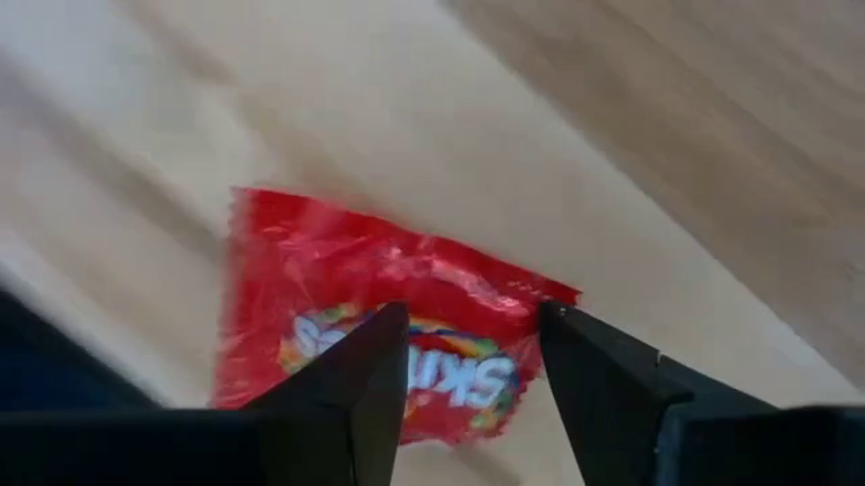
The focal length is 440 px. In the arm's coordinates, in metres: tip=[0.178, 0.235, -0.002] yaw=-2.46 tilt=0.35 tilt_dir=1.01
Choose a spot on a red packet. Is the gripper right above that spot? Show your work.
Red packet: pixel (426, 288)
Where the gripper would land: (486, 313)
Gap right in the picture ≈ -0.015 m
Gap up in the picture ≈ 0.005 m
Picture right, in the arm's axes = (cos(yaw), sin(yaw)) = (cos(-2.46), sin(-2.46)) = (-0.777, -0.630)
Picture up, in the arm's axes = (-sin(yaw), cos(yaw)) = (0.630, -0.777)
Move = gap right × picture right + gap up × picture up = -0.015 × (-0.777, -0.630) + 0.005 × (0.630, -0.777) = (0.015, 0.006) m
Goal = tip + move = (0.178, 0.235) + (0.015, 0.006) = (0.193, 0.241) m
Length of the move = √(0.015² + 0.006²) = 0.016 m
Lined up (within 0.02 m)? 0.016 < 0.02, so yes
